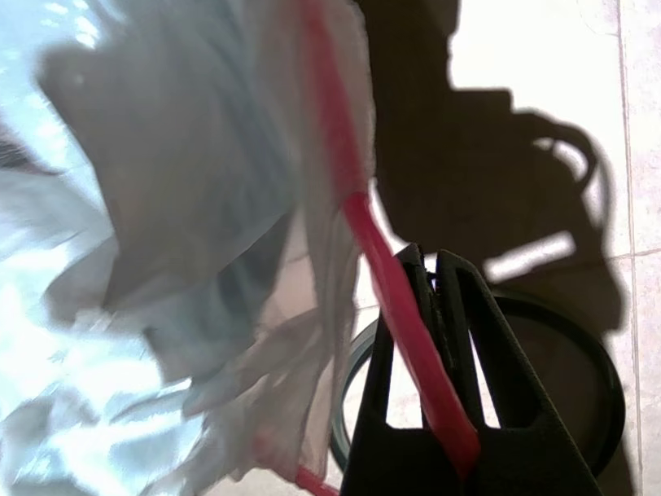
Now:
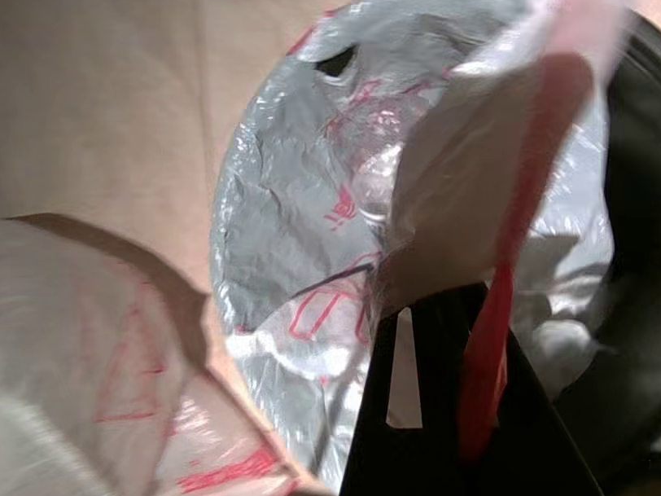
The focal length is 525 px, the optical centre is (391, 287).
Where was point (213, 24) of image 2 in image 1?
out of view
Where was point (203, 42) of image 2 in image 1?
out of view
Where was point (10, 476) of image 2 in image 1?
out of view
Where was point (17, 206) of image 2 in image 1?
out of view
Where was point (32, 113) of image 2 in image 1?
out of view
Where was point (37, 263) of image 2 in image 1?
out of view
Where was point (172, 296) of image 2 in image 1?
out of view
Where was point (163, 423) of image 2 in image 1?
out of view
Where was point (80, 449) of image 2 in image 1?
out of view
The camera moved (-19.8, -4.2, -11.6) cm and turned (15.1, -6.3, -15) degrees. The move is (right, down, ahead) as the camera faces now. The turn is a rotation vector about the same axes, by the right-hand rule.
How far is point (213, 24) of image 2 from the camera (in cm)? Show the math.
Same point in image 1: out of view, so can't triangulate
Estimated depth: about 56.0 cm
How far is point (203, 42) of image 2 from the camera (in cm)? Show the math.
Same point in image 1: out of view, so can't triangulate
Estimated depth: about 56.4 cm
